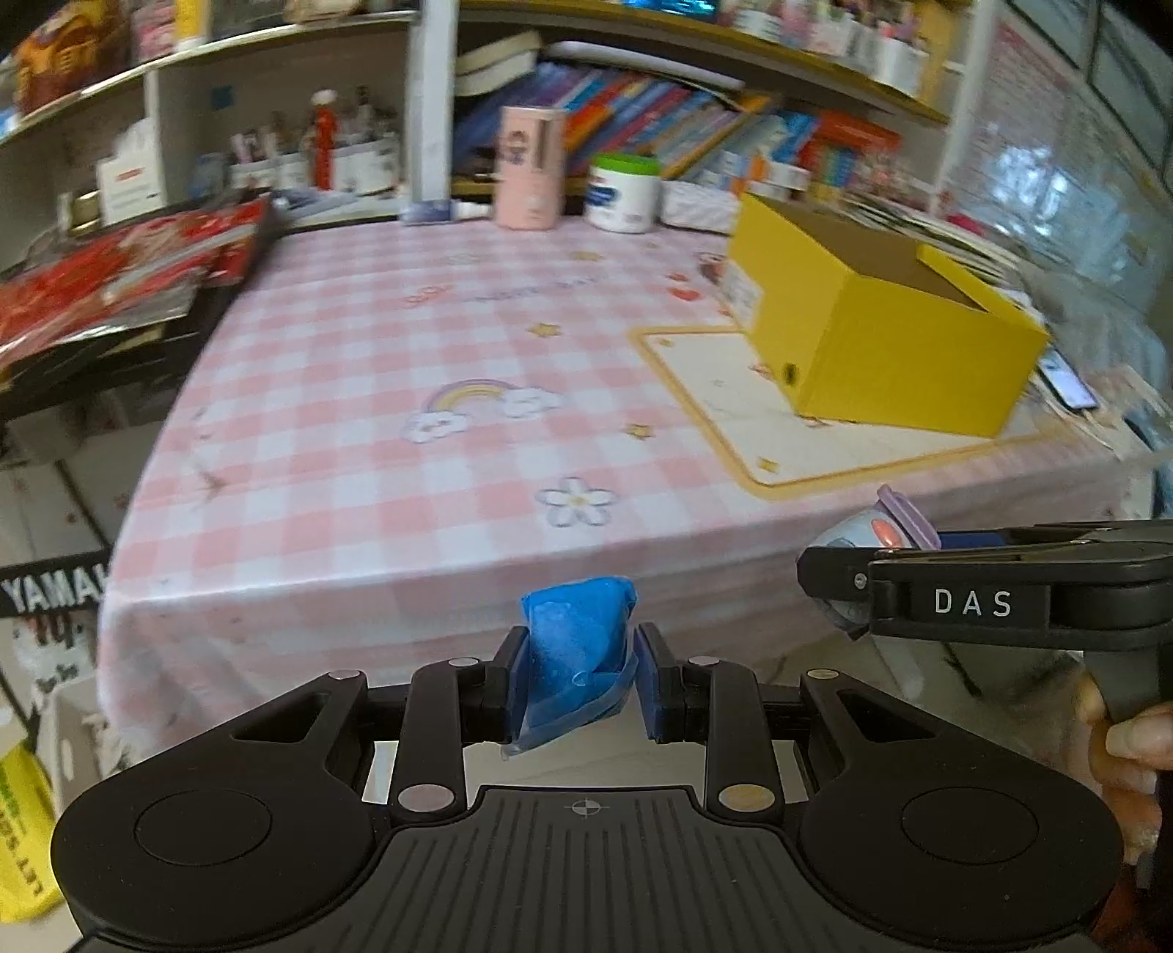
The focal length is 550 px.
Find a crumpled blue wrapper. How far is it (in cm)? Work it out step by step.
Location: (578, 653)
Edges: (567, 732), (585, 580)
Size in the image = √((585 - 567)² + (732 - 580)²) = 153 px
Real size ≈ 4.1 cm
Depth = focal length × real size / size in the image = 550 × 4.1 / 153 = 14.7 cm
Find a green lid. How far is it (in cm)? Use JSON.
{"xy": [626, 163], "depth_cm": 58.8}
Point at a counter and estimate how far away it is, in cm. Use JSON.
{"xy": [352, 382], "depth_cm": 35.0}
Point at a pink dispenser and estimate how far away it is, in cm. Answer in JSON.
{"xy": [530, 167], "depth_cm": 56.8}
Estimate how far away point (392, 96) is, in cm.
69.1
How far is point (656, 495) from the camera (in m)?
0.303
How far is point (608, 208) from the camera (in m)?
0.632
